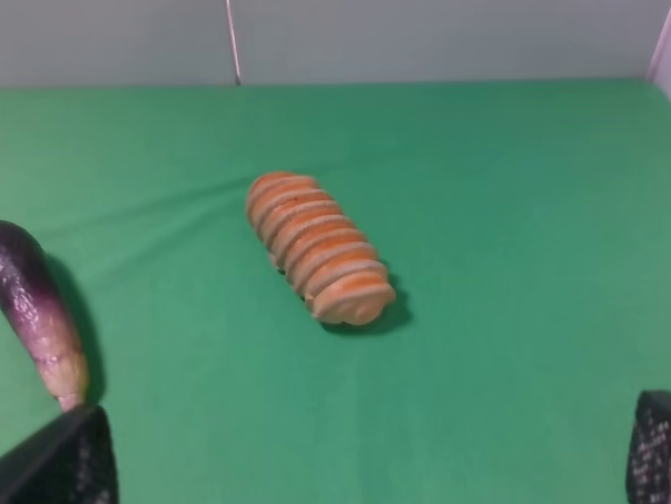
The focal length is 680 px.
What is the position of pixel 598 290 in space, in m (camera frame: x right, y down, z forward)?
(0.196, 0.029, 0.506)

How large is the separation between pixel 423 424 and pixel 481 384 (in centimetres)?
5.1

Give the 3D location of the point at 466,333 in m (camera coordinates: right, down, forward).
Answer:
(0.092, 0.057, 0.475)

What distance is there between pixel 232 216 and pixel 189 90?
0.641ft

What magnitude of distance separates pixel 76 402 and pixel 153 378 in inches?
2.00

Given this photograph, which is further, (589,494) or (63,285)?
(63,285)

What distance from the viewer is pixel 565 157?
62.1 cm

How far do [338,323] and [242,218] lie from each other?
5.30 inches

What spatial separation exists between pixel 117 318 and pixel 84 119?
254 mm

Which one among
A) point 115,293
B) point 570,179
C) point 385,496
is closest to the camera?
point 385,496

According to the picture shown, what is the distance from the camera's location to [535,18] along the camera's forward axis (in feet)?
2.196

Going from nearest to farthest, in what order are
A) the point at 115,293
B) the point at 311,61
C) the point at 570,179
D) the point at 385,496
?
the point at 385,496 → the point at 115,293 → the point at 570,179 → the point at 311,61

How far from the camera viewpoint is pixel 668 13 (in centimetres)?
67.4

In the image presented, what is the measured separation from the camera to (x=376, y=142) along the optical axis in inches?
24.90

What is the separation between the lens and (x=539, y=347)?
0.468m

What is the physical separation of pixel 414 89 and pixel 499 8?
11.0 centimetres

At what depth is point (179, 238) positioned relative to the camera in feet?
1.765

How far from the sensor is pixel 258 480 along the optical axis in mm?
396

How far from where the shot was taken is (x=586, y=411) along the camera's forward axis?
1.420 feet

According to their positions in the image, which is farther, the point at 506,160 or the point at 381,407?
the point at 506,160

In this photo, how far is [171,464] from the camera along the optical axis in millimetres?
403

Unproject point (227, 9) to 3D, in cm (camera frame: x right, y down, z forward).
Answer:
(-10.1, -22.7, 64.4)
